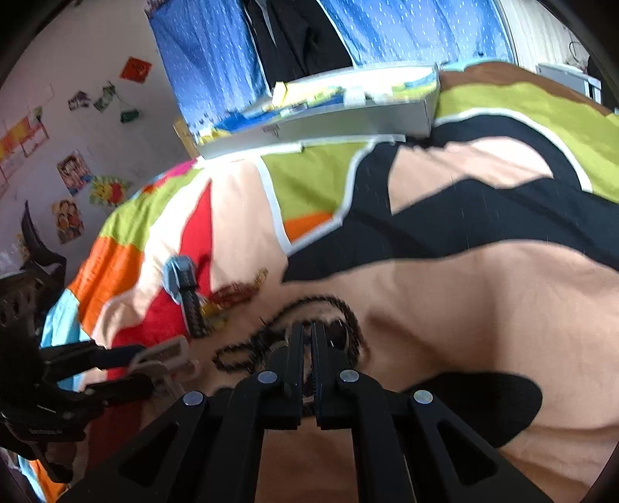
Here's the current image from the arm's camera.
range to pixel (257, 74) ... 784 millimetres
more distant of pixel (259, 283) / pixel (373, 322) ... Pixel (259, 283)
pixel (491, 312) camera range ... 108 millimetres
